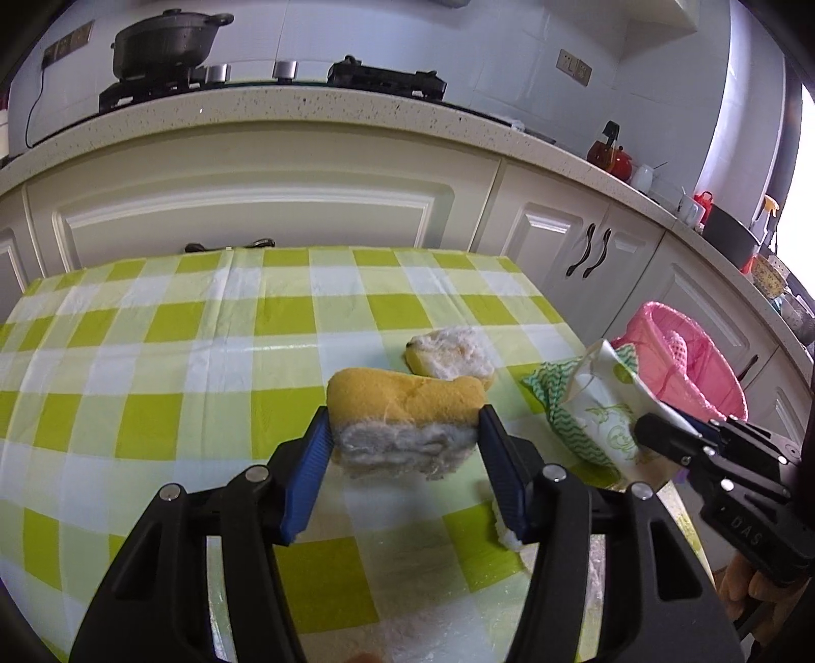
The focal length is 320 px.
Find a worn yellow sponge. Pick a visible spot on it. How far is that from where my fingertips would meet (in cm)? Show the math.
Where the fingertips would meet: at (405, 418), depth ≈ 13.1 cm
Worn yellow sponge: at (403, 403), depth ≈ 11.5 cm
Forward = object depth − fingertip depth = 11.5 − 13.1 = -1.6 cm
Right of the fingertips ≈ -0.1 cm
Down from the fingertips ≈ -1.0 cm
Straight-line distance = √(forward² + right² + down²) = √((-1.6)² + (-0.1)² + (-1.0)²) = 1.9 cm
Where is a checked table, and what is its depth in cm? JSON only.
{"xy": [153, 327], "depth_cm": 23.0}
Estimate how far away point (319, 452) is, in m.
0.099
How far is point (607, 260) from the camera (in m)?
0.620
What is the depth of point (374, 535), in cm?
16.1
